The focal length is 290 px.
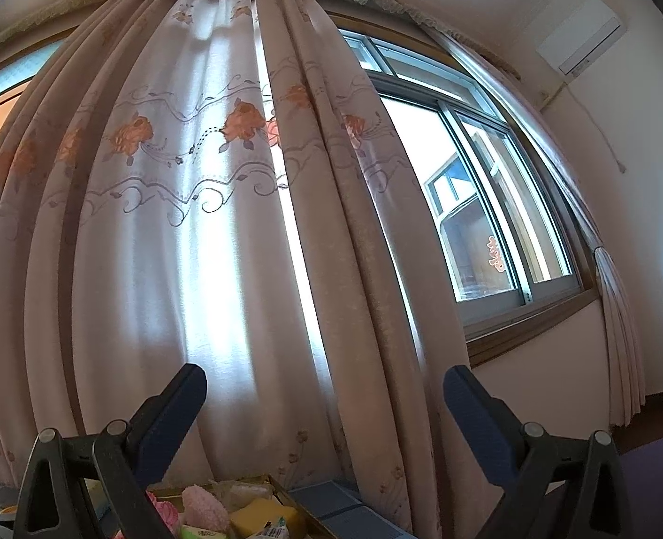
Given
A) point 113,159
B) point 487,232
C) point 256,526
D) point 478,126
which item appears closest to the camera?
point 256,526

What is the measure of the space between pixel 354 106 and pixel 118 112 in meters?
0.502

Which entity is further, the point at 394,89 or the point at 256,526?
the point at 394,89

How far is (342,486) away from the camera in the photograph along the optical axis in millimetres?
345

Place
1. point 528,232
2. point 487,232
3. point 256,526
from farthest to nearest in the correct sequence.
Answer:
point 528,232 → point 487,232 → point 256,526

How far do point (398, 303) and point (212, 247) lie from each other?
0.288m

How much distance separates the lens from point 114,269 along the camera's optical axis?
33.5cm

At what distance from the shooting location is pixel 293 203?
40.1 cm

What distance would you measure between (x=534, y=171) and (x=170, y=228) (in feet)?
5.425

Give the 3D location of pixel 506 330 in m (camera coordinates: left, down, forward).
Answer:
(-0.442, 0.149, 0.619)

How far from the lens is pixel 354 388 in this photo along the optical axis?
317 mm

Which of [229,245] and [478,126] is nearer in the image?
[229,245]

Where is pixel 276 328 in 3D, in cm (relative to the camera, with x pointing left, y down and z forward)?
(7.8, 8.4, 39.8)

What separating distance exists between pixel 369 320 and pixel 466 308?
0.565 meters

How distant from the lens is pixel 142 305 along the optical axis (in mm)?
337

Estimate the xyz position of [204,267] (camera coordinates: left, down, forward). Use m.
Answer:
(0.195, -0.005, 0.413)

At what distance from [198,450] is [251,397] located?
11.5cm

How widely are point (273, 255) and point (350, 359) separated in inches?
7.64

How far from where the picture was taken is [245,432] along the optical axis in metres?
0.352

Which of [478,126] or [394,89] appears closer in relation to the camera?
[394,89]

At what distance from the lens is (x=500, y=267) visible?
3.041 ft

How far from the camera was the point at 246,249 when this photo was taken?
0.419 metres

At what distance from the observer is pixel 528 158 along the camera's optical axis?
1.245 meters
